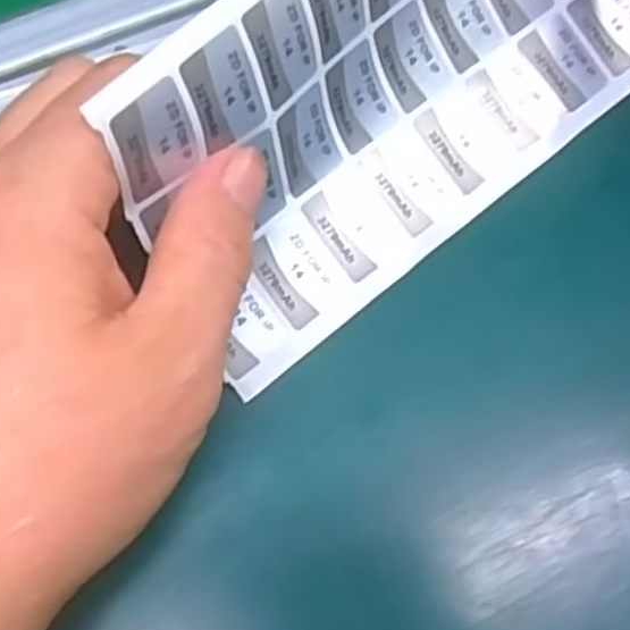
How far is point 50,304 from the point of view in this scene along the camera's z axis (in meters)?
0.153

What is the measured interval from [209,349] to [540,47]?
0.454 ft

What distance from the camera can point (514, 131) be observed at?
0.791ft

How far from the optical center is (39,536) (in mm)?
150

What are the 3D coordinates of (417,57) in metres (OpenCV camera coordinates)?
(0.027, -0.069, 0.233)

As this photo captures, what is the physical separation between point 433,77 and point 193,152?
0.261ft

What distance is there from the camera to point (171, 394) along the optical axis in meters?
0.163

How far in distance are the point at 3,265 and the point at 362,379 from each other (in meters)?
0.101

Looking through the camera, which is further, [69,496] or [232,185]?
[232,185]

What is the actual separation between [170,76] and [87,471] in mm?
81

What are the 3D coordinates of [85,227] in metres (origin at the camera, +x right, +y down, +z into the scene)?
(-0.044, -0.017, 0.163)

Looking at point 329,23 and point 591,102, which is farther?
point 591,102

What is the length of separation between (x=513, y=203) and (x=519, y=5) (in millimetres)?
56

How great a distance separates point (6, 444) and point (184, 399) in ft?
0.110

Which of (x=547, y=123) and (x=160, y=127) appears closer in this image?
(x=160, y=127)

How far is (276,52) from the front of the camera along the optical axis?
19.6 cm

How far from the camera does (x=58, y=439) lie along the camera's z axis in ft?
0.497

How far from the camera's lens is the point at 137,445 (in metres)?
0.160

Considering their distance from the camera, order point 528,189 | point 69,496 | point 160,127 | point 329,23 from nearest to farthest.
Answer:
point 69,496, point 160,127, point 329,23, point 528,189

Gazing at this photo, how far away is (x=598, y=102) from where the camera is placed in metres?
0.249

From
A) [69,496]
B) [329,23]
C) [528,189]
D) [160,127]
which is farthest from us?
[528,189]

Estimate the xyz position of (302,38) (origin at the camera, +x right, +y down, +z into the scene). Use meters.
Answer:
(-0.003, -0.064, 0.201)

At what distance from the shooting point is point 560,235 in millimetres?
247
